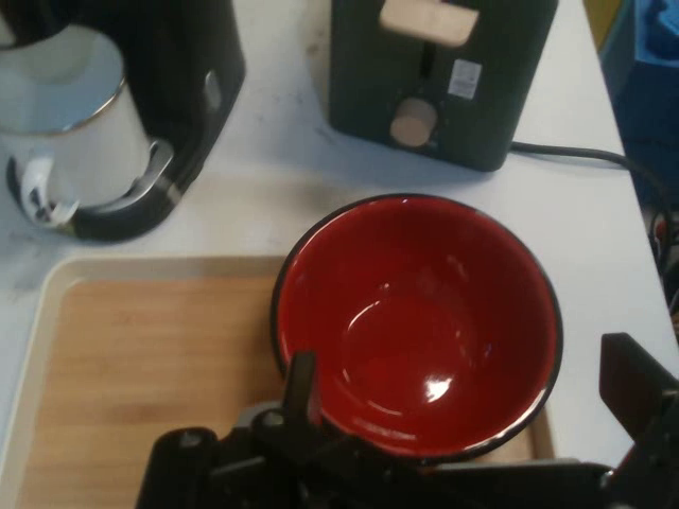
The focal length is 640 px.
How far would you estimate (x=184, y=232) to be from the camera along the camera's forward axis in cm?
43.4

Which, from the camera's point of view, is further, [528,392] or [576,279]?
[576,279]

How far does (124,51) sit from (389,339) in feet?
0.78

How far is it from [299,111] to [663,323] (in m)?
0.29

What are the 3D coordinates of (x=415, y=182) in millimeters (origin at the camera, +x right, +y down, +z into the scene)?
(54, -51, 461)

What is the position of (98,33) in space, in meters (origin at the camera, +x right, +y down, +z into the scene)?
(-0.141, -0.128, 0.377)

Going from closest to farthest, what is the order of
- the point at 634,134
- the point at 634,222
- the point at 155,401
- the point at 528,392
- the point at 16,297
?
the point at 528,392
the point at 155,401
the point at 16,297
the point at 634,222
the point at 634,134

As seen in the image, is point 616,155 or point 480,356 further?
point 616,155

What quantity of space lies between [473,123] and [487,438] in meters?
0.21

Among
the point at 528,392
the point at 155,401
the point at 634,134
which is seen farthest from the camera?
the point at 634,134

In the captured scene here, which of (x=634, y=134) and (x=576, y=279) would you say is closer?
(x=576, y=279)

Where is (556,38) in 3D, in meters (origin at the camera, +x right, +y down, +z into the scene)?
(0.182, -0.181, 0.545)

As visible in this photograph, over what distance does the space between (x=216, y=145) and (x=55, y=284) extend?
0.15 metres

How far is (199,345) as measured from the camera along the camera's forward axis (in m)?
0.39

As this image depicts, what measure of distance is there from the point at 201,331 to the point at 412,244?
0.14 metres

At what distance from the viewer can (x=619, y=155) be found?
473 mm

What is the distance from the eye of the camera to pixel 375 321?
39.5cm

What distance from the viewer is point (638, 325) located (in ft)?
1.34

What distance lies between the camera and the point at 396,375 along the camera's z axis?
0.38 metres

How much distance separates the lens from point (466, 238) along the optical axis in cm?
37.8

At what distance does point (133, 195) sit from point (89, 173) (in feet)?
0.13

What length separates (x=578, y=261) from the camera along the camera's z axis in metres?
0.43

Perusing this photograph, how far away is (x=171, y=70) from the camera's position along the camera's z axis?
1.328 feet
